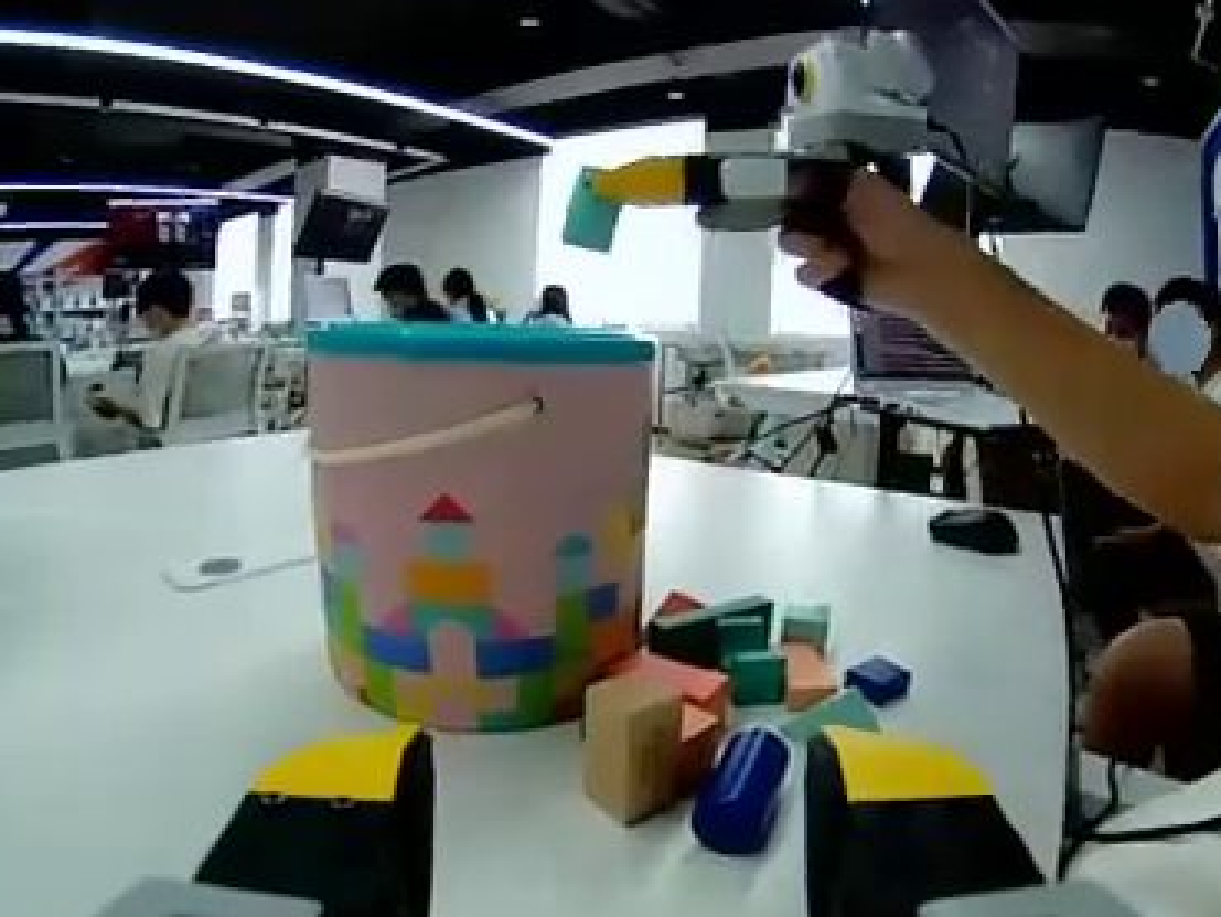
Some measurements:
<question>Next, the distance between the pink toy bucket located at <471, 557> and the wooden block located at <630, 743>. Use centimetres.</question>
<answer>11.4 centimetres</answer>
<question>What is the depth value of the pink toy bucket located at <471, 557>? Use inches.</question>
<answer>12.5 inches</answer>
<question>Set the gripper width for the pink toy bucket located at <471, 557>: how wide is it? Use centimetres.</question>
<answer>17.3 centimetres</answer>
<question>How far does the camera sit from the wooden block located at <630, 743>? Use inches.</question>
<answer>10.2 inches</answer>
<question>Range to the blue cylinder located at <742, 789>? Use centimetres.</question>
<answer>25.1 centimetres</answer>
